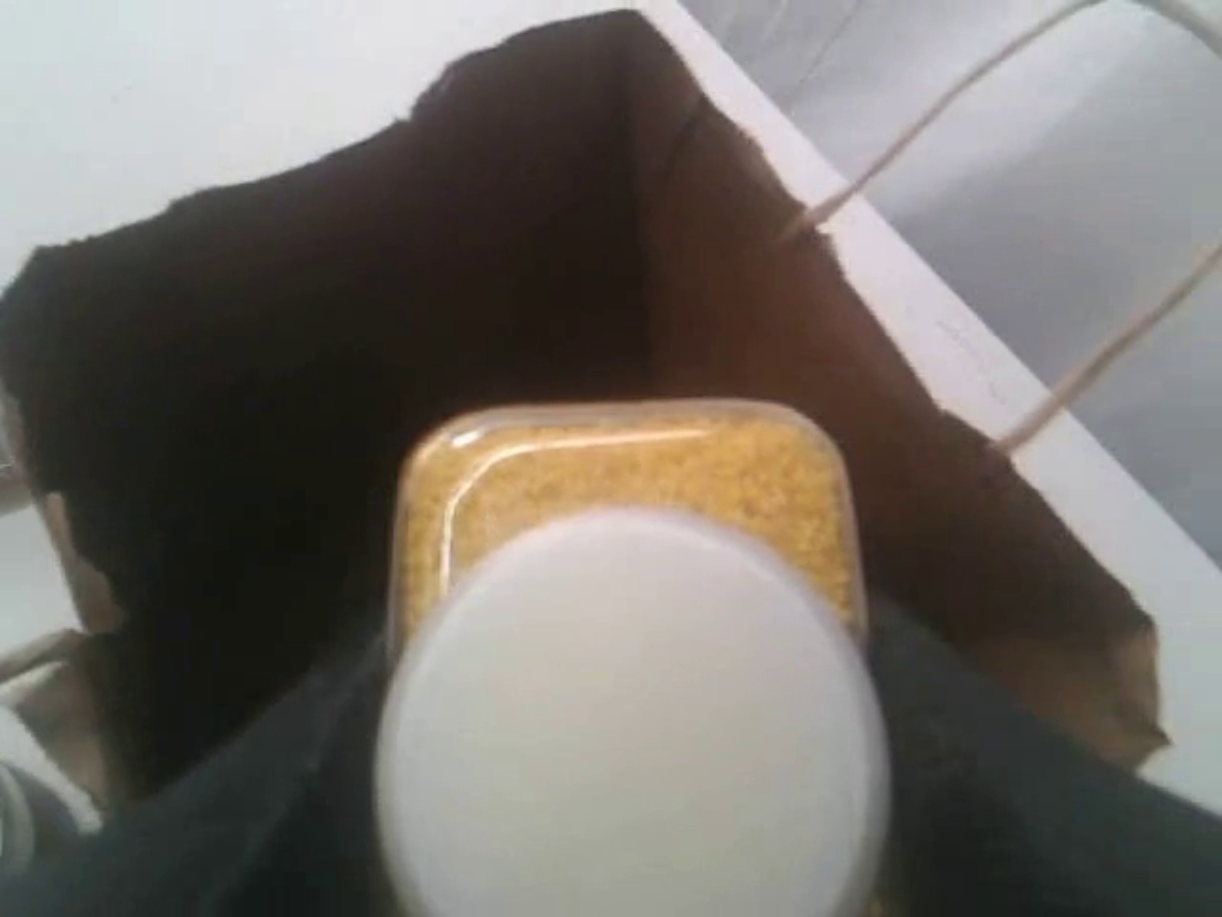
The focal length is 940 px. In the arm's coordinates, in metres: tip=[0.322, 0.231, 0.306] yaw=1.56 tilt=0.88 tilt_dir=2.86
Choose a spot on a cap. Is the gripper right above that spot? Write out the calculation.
Cap: pixel (631, 717)
Spot straight below the gripper: (620, 682)
Offset right in the image ≈ -0.016 m
Offset up in the image ≈ -0.013 m
Image right, in the arm's axes = (cos(yaw), sin(yaw)) = (cos(1.56), sin(1.56)) = (0.011, 1.000)
Image up, in the arm's axes = (-sin(yaw), cos(yaw)) = (-1.000, 0.011)
Move = offset right × image right + offset up × image up = -0.016 × (0.011, 1.000) + (-0.013) × (-1.000, 0.011) = (0.013, -0.016) m
Goal = tip + move = (0.322, 0.231) + (0.013, -0.016) = (0.335, 0.215) m
Distance to move = √(0.013² + (-0.016)²) = 0.021 m
Lined up (within 0.02 m)? 0.021 ≥ 0.02, so no
